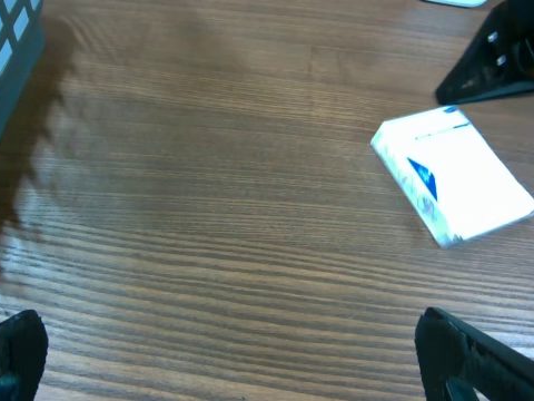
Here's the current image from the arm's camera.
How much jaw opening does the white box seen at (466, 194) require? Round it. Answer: 8 cm.
